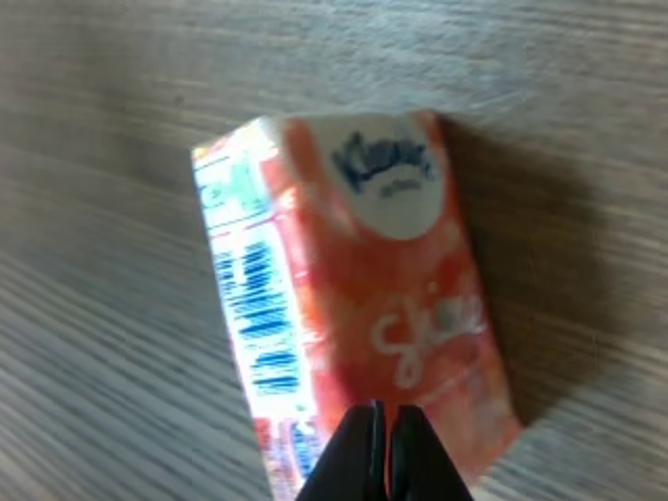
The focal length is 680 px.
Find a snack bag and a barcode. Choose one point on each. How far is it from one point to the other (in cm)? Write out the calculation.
Snack bag: pixel (353, 297), depth ~ 10.9 cm
Barcode: pixel (251, 276), depth ~ 11.0 cm
Gap across the image ~ 1.7 cm
Depth gap = 11.0 - 10.9 = 0.1 cm
Straight-line distance = sqrt(gap across the image**2 + depth gap**2) = sqrt(1.7**2 + 0.1**2) = 1.7 cm
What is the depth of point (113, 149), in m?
0.215
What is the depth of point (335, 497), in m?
0.066
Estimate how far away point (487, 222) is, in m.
0.145
